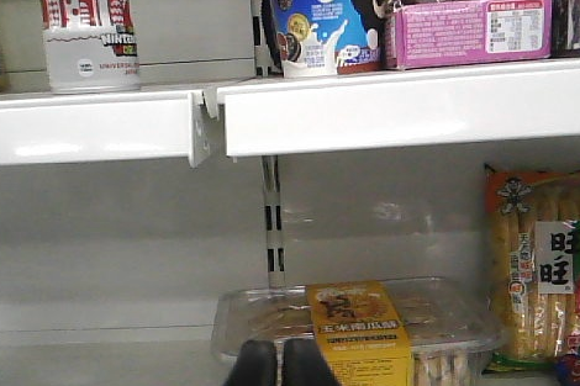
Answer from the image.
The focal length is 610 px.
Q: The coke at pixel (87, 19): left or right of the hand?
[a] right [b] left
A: b
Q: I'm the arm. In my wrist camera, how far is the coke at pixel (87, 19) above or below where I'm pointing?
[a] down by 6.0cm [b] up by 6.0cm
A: b
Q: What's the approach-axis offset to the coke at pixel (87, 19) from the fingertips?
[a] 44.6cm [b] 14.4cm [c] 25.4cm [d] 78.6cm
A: c
